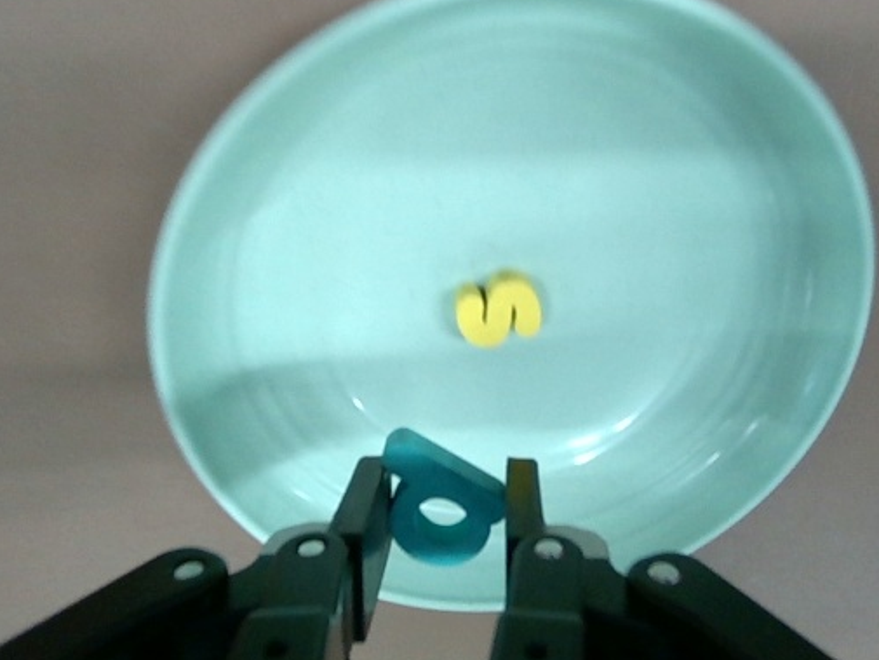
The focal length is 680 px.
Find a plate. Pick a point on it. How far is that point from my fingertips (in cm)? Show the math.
Where the fingertips would meet: pixel (450, 500), depth ~ 16.4 cm
Plate: pixel (578, 129), depth ~ 18.0 cm
Ahead = object depth - fingertip depth = 18.0 - 16.4 = 1.6 cm
Right of the fingertips ~ 3.3 cm
Down from the fingertips ~ -9.3 cm
Total distance = sqrt(ahead**2 + right**2 + down**2) = sqrt(1.6**2 + 3.3**2 + (-9.3)**2) = 10.0 cm
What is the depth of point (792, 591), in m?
0.276
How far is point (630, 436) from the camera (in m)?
0.225
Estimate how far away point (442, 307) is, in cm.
19.6
